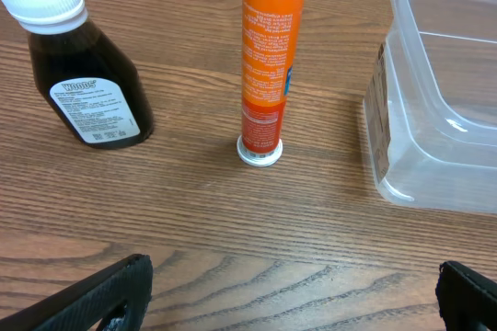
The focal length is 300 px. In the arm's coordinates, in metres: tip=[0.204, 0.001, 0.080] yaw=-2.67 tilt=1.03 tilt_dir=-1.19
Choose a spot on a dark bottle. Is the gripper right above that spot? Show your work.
Dark bottle: pixel (86, 78)
Spot straight below the gripper: (268, 309)
Offset right in the image ≈ -0.109 m
Offset up in the image ≈ 0.101 m
Image right, in the arm's axes = (cos(yaw), sin(yaw)) = (cos(-2.67), sin(-2.67)) = (-0.891, -0.454)
Image up, in the arm's axes = (-sin(yaw), cos(yaw)) = (0.454, -0.891)
Move = offset right × image right + offset up × image up = -0.109 × (-0.891, -0.454) + 0.101 × (0.454, -0.891) = (0.143, -0.041) m
Goal = tip + move = (0.204, 0.001) + (0.143, -0.041) = (0.347, -0.040) m
Distance to move = √(0.143² + (-0.041)²) = 0.149 m
Lined up (within 0.02 m)? 0.149 ≥ 0.02, so no
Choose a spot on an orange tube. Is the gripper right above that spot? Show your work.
Orange tube: pixel (266, 78)
Spot straight below the gripper: (268, 309)
Offset right in the image ≈ -0.014 m
Offset up in the image ≈ 0.097 m
Image right, in the arm's axes = (cos(yaw), sin(yaw)) = (cos(-2.67), sin(-2.67)) = (-0.891, -0.454)
Image up, in the arm's axes = (-sin(yaw), cos(yaw)) = (0.454, -0.891)
Move = offset right × image right + offset up × image up = -0.014 × (-0.891, -0.454) + 0.097 × (0.454, -0.891) = (0.057, -0.080) m
Goal = tip + move = (0.204, 0.001) + (0.057, -0.080) = (0.261, -0.079) m
Distance to move = √(0.057² + (-0.080)²) = 0.098 m
Lined up (within 0.02 m)? 0.098 ≥ 0.02, so no
